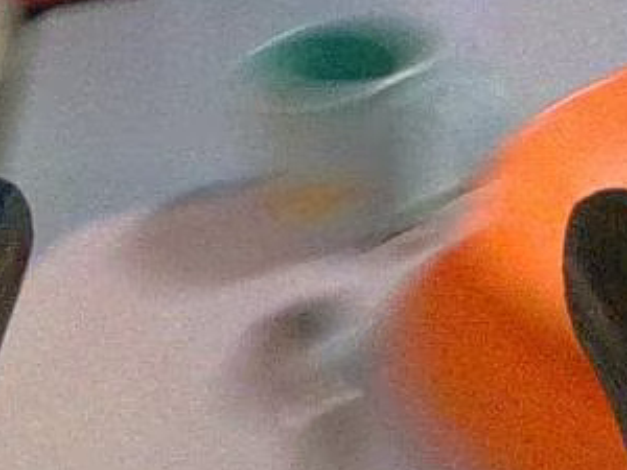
Relative to the camera, the spot at pixel (398,180) sits at a depth of 32.8 centimeters.
Comparing the spot at pixel (82,257) and the spot at pixel (212,408), the more distant object is the spot at pixel (82,257).
The image puts the spot at pixel (600,120) at a depth of 30.8 centimeters.
The Euclidean distance from the spot at pixel (600,120) to the spot at pixel (212,408) measures 16.9 centimeters.
The spot at pixel (302,347) has a depth from the camera of 31.3 centimeters.
In camera coordinates, the spot at pixel (605,163) has a depth of 30.1 centimeters.
Seen from the camera, the spot at pixel (97,441) lies at a depth of 29.1 centimeters.
